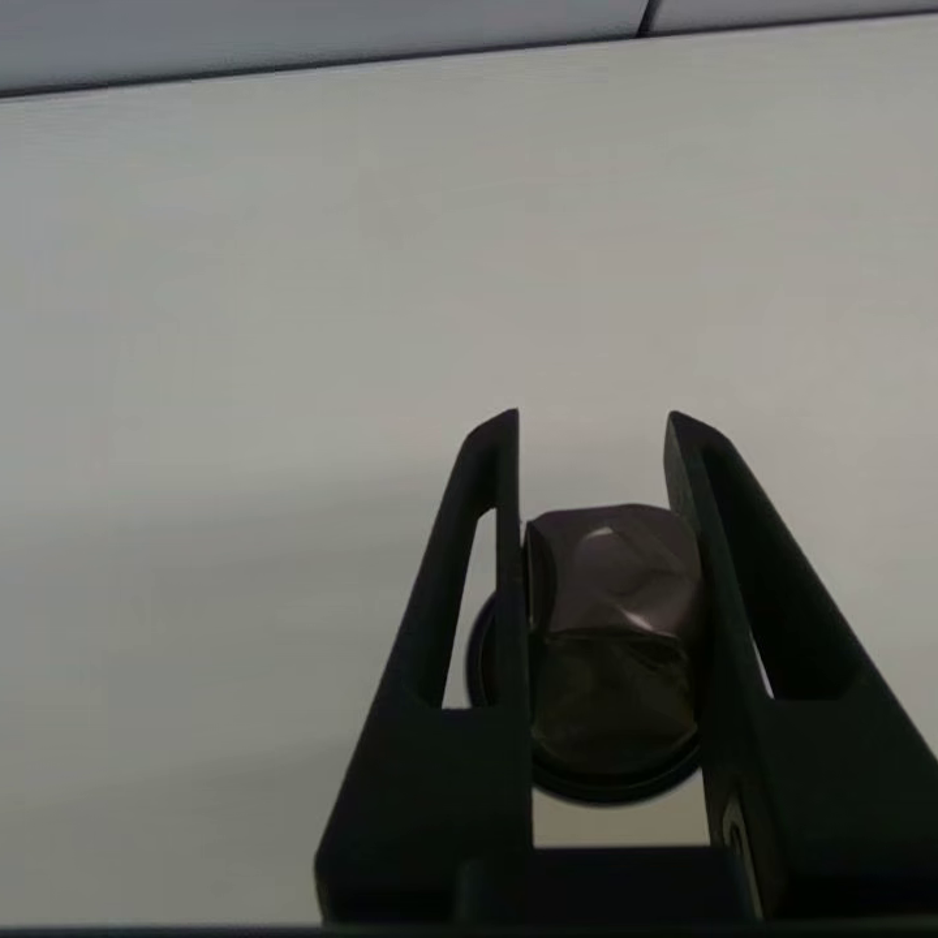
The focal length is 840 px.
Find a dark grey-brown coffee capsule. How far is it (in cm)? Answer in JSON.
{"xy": [612, 624], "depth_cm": 8.9}
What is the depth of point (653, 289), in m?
0.24
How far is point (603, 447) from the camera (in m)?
0.24
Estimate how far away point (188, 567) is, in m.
0.23
